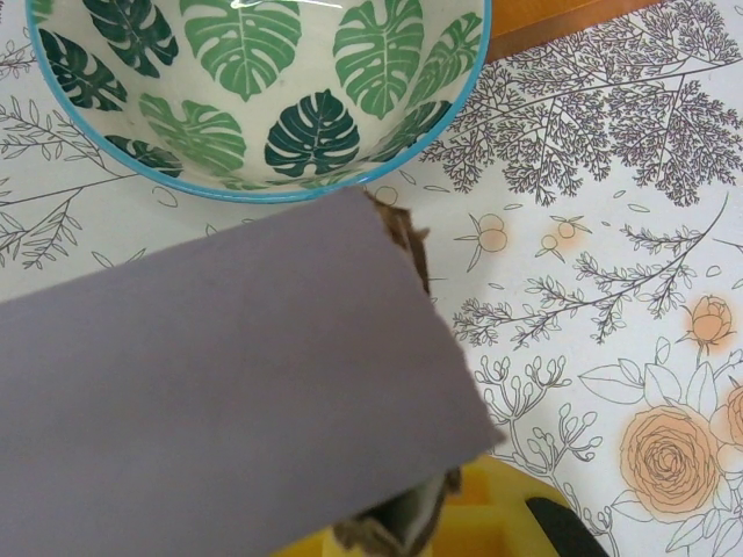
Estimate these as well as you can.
Q: Would the leaf-print bowl at (259, 101) sit on the left once the photo is rotated through 180 degrees?
A: no
Q: Would the orange board at (525, 23) have to move rightward in the picture to reach its centre?
A: no
